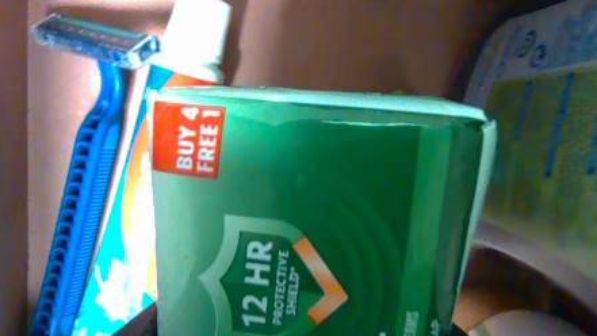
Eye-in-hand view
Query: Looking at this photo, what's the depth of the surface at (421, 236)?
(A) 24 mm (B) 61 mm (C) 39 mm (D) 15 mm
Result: B
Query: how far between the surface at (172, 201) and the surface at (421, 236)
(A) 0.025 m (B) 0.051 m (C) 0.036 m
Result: C
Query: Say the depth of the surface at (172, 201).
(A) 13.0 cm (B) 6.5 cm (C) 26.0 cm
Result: B
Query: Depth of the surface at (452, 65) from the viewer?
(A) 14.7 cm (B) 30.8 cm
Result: A
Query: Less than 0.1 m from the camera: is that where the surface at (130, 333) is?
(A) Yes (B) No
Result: A
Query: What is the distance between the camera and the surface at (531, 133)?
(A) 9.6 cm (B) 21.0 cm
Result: A
